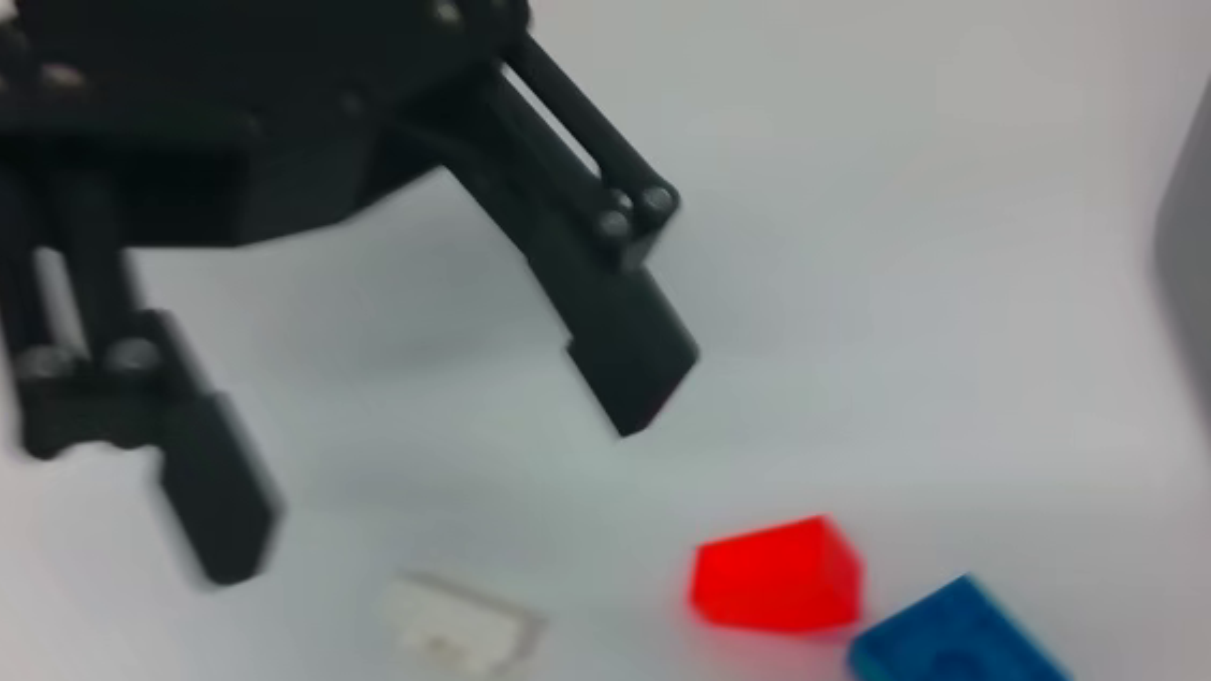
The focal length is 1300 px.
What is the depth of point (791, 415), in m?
0.327
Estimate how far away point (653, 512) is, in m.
0.311
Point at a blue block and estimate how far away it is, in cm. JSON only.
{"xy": [956, 675], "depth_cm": 26.9}
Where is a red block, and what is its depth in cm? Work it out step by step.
Location: (784, 578)
Opposite edges: (689, 598), (860, 564)
Apparent size = √((860 - 689)² + (598 - 564)²) = 174 px
Real size ≈ 3.8 cm
Depth = focal length × real size / apparent size = 1300 × 3.8 / 174 = 28.4 cm
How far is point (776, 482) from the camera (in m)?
0.315
